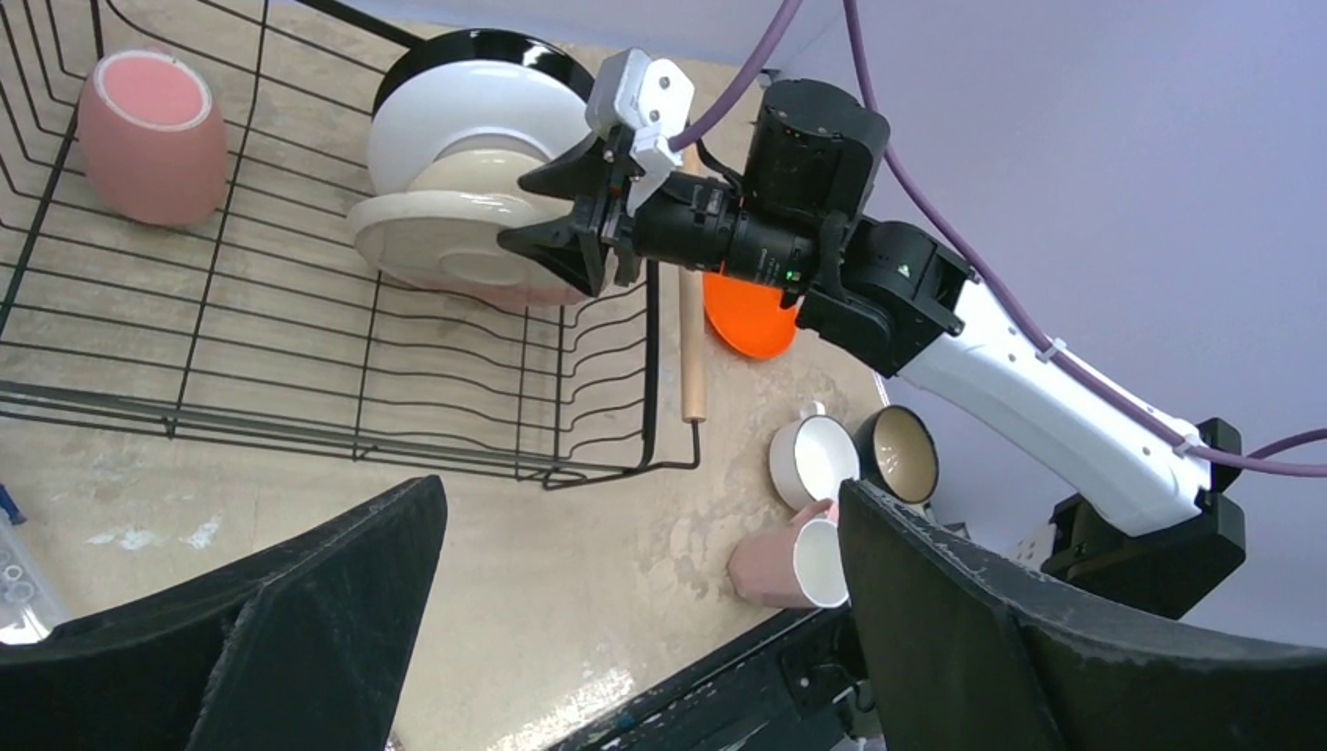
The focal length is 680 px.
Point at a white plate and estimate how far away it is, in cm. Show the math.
Pixel: (476, 102)
Opposite edges: (370, 139), (577, 95)
Size in pixels = √((577 - 370)² + (139 - 95)²) = 212 px
Real size ≈ 16.5 cm
Depth = focal length × real size / size in pixels = 680 × 16.5 / 212 = 52.9 cm
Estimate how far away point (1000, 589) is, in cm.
8.5
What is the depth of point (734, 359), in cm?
80.2
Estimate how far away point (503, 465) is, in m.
0.604
